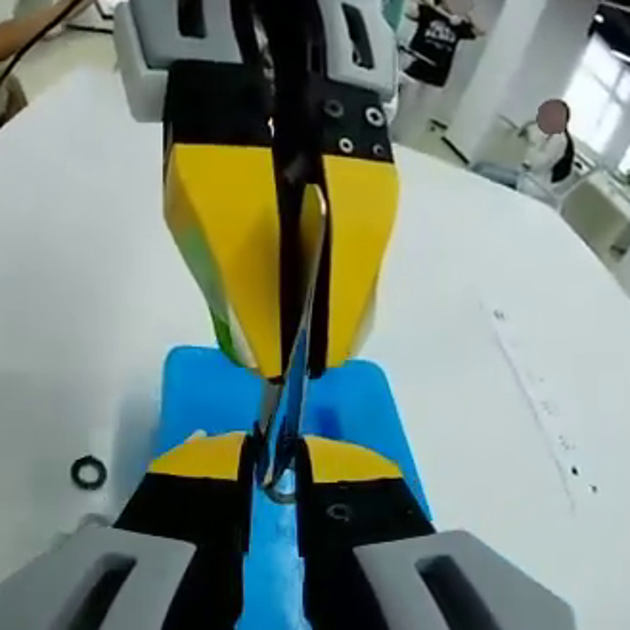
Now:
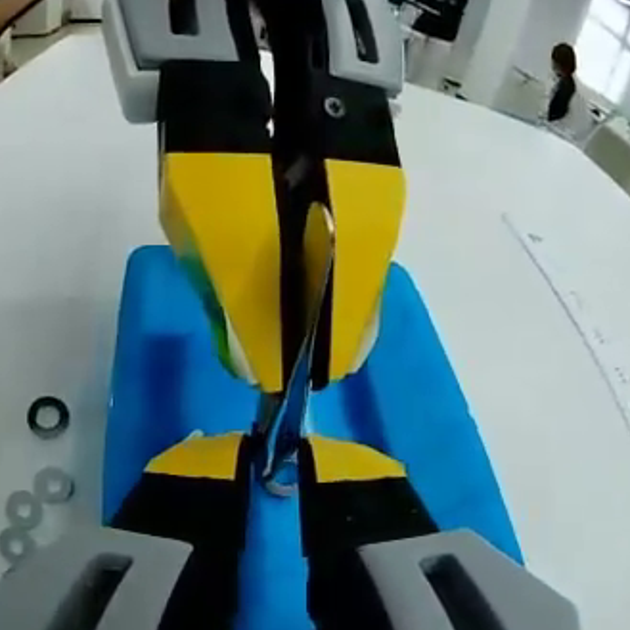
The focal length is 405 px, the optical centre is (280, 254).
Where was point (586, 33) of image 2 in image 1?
[577, 83]
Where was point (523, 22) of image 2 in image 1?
[515, 69]
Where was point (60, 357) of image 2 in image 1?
[94, 420]
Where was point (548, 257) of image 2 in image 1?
[510, 333]
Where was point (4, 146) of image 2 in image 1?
[21, 195]
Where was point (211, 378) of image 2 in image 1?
hidden
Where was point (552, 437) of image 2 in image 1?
[493, 497]
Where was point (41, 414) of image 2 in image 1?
[83, 471]
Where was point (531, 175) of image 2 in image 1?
[504, 245]
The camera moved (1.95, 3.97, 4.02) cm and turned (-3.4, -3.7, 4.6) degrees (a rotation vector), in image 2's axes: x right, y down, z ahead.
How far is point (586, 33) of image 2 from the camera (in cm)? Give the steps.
Same point in image 1: (577, 83)
Lens distortion: too large to triangulate
Estimated depth: about 294.1 cm
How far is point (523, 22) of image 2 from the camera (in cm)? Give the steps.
Same point in image 1: (515, 69)
Lens distortion: too large to triangulate
Estimated depth: about 273.2 cm
